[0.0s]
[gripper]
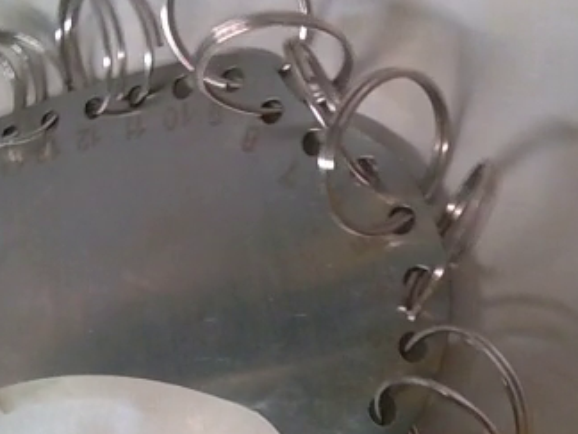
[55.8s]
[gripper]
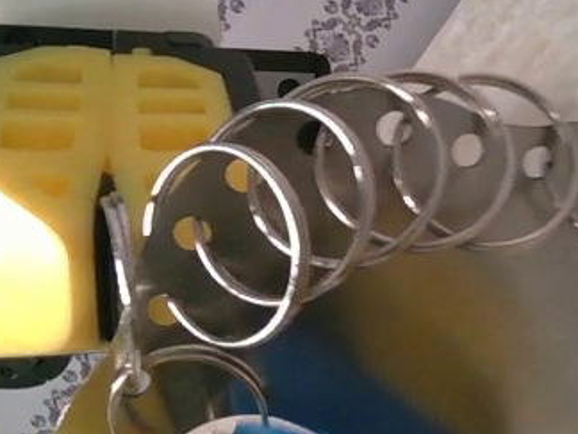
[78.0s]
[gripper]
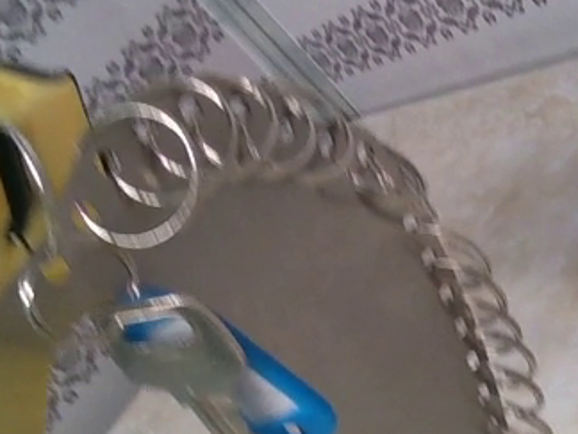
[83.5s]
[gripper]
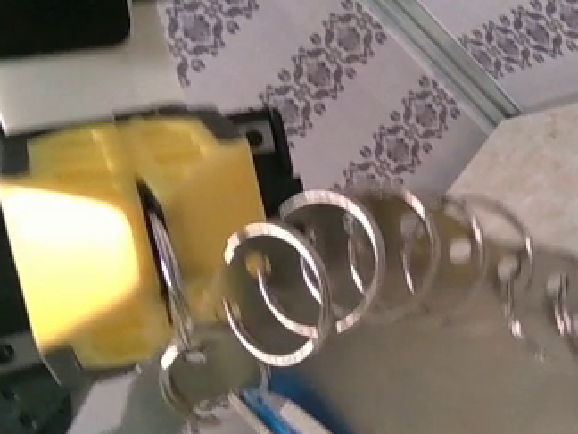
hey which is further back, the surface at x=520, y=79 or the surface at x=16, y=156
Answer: Of the surface at x=520, y=79 and the surface at x=16, y=156, the camera is farther from the surface at x=520, y=79.
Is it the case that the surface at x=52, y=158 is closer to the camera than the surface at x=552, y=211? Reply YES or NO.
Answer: YES.
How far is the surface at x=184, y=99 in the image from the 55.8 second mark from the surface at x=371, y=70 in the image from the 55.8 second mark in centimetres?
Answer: From the surface at x=184, y=99 in the image from the 55.8 second mark to the surface at x=371, y=70 in the image from the 55.8 second mark it is 66.2 cm.
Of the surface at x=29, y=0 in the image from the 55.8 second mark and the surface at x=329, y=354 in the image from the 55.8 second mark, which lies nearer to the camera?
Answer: In the comparison between the surface at x=29, y=0 in the image from the 55.8 second mark and the surface at x=329, y=354 in the image from the 55.8 second mark, the closer to the camera is the surface at x=329, y=354 in the image from the 55.8 second mark.
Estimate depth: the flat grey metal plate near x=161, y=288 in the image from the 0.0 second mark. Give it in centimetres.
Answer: The flat grey metal plate near x=161, y=288 in the image from the 0.0 second mark is at a depth of 11.8 cm.
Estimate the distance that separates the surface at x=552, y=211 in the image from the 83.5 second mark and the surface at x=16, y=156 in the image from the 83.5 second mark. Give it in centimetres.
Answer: The distance separating the surface at x=552, y=211 in the image from the 83.5 second mark and the surface at x=16, y=156 in the image from the 83.5 second mark is roughly 51.1 cm.
